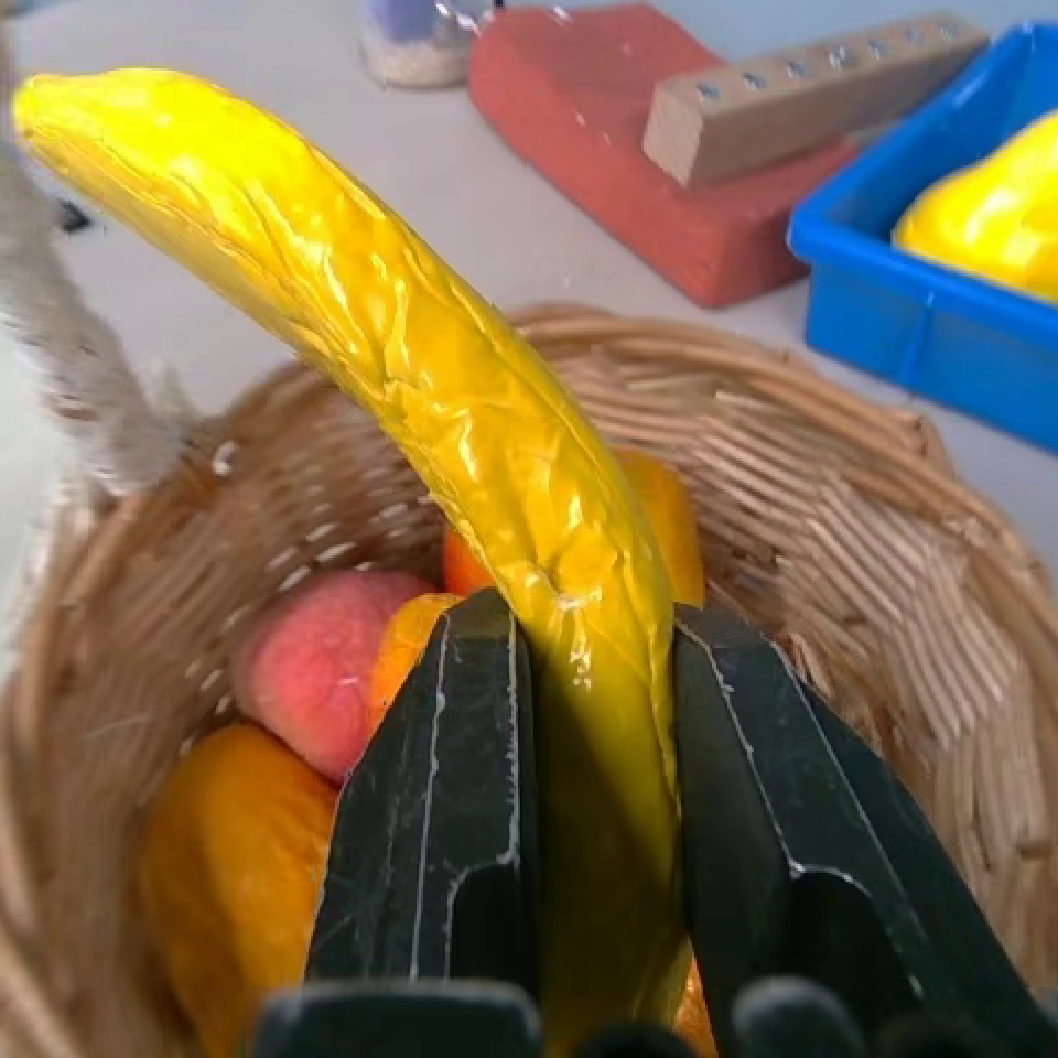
the wooden block grip opening (centimeters): 4.6
foreground pick, the wooden block vs the banana: banana
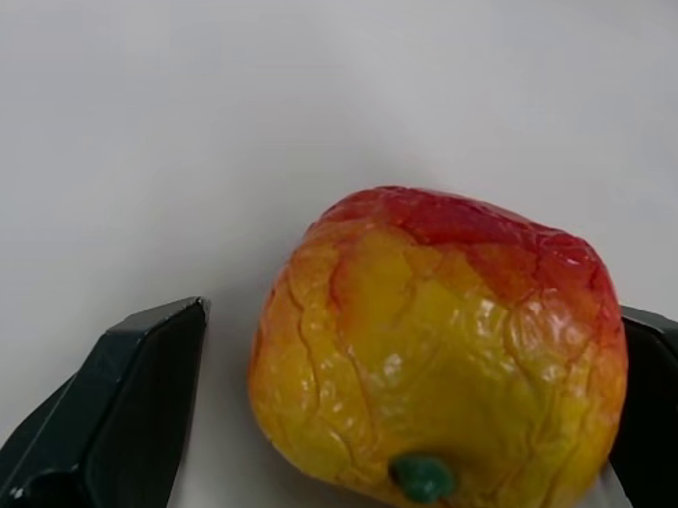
the mango grip opening (centimeters): 4.9
